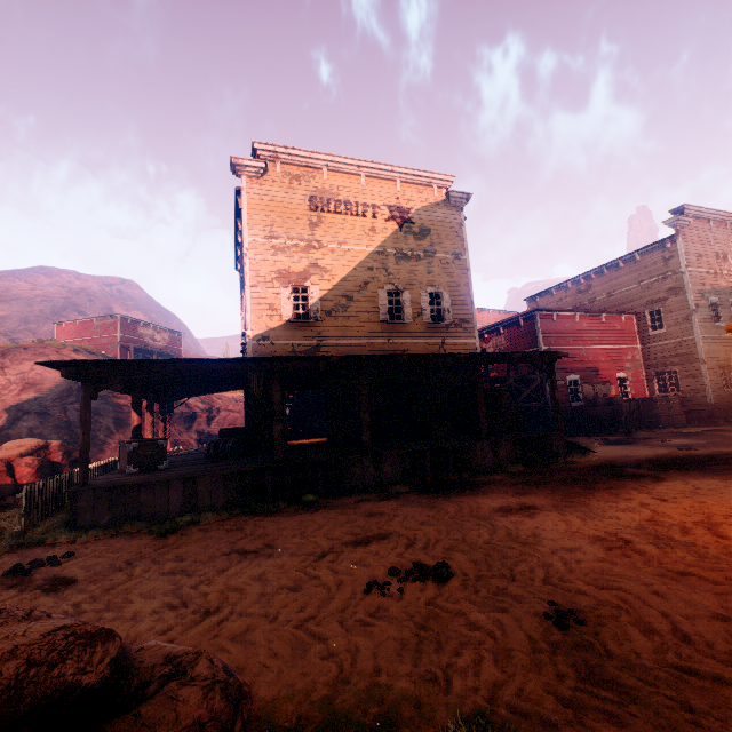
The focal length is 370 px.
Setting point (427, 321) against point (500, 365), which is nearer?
point (427, 321)

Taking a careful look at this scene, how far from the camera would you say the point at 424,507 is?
311 inches

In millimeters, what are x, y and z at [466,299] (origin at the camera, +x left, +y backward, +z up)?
(-4614, -16875, 3085)

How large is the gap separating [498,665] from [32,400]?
85.7 feet

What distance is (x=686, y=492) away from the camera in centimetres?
751

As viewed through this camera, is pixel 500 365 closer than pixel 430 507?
No

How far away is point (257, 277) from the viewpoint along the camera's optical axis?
545 inches

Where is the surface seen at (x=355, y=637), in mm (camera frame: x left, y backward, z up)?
(104, -3486, -2588)

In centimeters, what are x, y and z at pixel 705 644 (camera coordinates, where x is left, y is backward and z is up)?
(-282, -305, -232)

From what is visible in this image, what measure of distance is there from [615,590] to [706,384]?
23171 millimetres

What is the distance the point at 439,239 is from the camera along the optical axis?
16.9 meters

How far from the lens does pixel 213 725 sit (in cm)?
126

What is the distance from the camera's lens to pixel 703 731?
2260mm

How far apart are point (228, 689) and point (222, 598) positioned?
3687 mm

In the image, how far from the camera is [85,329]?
39281 mm

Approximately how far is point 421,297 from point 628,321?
15971mm

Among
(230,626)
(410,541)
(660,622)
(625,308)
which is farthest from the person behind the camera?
(625,308)

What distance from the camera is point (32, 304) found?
6581cm

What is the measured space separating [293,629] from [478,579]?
7.37 ft

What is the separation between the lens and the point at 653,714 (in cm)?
241

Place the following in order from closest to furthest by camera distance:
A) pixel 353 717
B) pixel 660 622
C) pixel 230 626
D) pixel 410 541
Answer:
pixel 353 717 < pixel 660 622 < pixel 230 626 < pixel 410 541

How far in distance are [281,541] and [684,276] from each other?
26.2 metres
